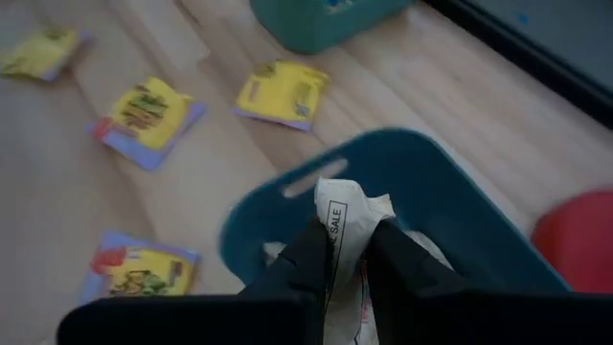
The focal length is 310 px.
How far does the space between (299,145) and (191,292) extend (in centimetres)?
15.0

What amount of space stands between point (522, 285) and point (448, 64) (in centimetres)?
24.2

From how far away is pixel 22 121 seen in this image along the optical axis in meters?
0.306

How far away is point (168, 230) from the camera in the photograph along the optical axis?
25.2 centimetres

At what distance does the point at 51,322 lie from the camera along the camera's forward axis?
8.70 inches

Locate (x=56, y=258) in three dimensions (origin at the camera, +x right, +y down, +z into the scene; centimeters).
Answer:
(-19.8, 6.6, 24.2)

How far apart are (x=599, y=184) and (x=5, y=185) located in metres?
0.516

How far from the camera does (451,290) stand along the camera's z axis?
58 mm

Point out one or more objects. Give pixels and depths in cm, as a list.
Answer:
- pale candy wrapper [346,222]: 9.4 cm
- dark teal bin [460,195]: 18.7 cm

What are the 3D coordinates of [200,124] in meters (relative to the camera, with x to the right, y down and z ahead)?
(-0.105, -0.049, 0.301)

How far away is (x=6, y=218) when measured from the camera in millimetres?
259

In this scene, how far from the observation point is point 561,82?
0.996ft

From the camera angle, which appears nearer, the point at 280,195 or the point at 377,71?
the point at 280,195

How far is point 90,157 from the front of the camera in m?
0.285

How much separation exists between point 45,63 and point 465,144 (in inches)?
17.08

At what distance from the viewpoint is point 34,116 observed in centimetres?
30.9

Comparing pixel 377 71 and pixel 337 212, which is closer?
pixel 337 212

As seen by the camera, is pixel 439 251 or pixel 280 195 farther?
pixel 439 251
